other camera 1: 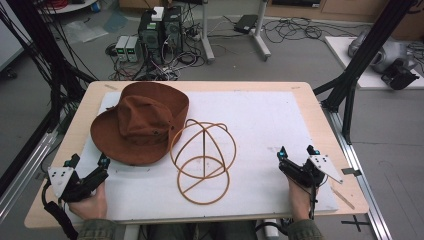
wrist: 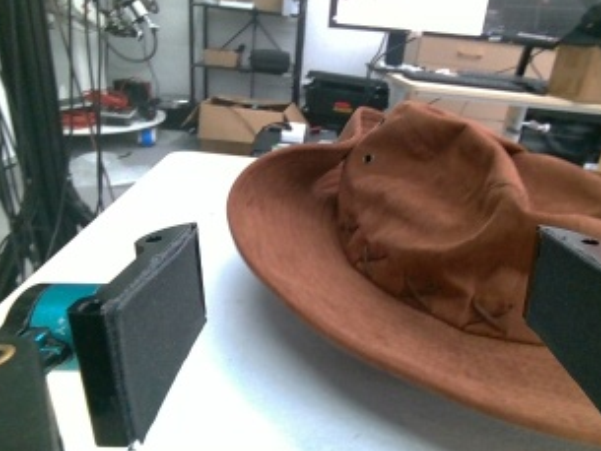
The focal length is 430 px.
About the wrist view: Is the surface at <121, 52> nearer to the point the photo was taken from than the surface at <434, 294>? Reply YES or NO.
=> NO
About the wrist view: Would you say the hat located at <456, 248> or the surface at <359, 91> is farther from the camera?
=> the surface at <359, 91>
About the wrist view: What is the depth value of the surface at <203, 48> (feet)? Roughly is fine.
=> around 11 feet
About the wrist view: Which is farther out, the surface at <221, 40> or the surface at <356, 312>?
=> the surface at <221, 40>
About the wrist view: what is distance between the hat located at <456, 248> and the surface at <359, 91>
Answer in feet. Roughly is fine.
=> around 9 feet
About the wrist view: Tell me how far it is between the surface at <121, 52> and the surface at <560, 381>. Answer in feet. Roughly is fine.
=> around 12 feet
